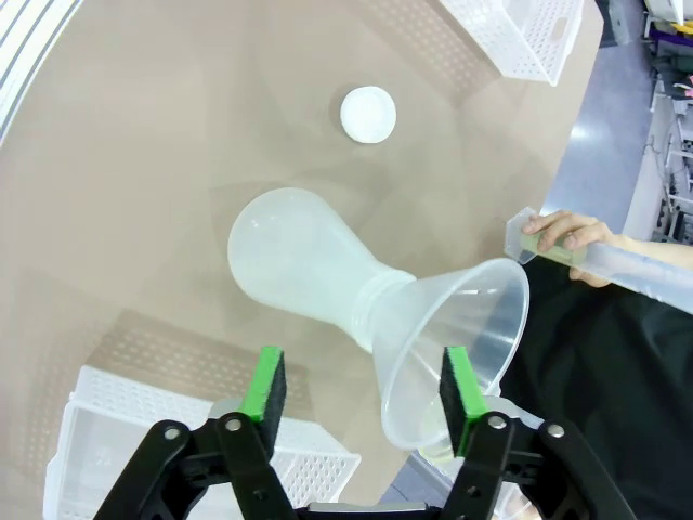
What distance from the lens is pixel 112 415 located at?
23.1 cm

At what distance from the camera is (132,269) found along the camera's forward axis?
0.924 ft

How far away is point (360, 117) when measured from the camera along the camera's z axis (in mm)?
342

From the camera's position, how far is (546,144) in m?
0.509

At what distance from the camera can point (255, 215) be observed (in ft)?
1.044

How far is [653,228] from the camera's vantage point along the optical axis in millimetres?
3475

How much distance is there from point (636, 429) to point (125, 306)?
22.95 inches

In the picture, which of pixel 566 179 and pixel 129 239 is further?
pixel 566 179

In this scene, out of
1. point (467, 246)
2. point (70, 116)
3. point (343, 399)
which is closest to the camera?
point (70, 116)

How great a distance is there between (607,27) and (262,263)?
201.1 cm

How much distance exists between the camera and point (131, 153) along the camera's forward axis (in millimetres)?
258

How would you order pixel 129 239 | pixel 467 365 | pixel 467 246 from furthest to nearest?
pixel 467 246, pixel 129 239, pixel 467 365

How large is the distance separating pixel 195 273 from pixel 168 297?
0.031 m

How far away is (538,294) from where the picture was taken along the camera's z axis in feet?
1.800

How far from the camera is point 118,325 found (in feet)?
0.936

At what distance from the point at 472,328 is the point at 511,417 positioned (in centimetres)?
9.6

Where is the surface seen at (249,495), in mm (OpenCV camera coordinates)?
(-22, 50, 74)

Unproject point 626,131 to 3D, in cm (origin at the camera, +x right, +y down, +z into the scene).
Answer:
(230.1, -110.2, 254.7)

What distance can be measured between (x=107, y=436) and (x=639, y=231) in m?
4.293

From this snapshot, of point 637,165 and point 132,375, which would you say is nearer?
point 132,375

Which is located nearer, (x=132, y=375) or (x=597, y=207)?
(x=132, y=375)

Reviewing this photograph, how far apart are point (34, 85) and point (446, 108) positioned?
0.396m

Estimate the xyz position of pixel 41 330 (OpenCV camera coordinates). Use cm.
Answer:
(-25.2, 5.4, 24.9)
